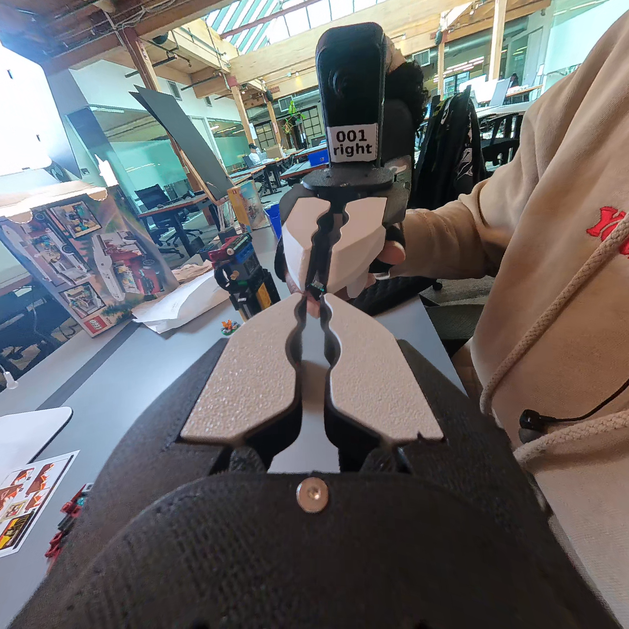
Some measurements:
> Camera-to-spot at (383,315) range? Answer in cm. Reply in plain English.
The depth is 39.1 centimetres.
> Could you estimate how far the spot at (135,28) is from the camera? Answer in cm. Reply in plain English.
Somewhere near 392.4 centimetres.
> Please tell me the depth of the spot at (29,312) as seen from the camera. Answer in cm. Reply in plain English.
It's about 175.8 centimetres away.
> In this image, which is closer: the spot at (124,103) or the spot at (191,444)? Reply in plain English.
The spot at (191,444) is nearer.
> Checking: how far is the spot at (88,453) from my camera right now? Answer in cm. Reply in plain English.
31.3 centimetres.
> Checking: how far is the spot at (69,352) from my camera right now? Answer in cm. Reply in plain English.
Somewhere near 55.4 centimetres.
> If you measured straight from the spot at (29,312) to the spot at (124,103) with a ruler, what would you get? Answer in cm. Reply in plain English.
Just about 518.0 centimetres.
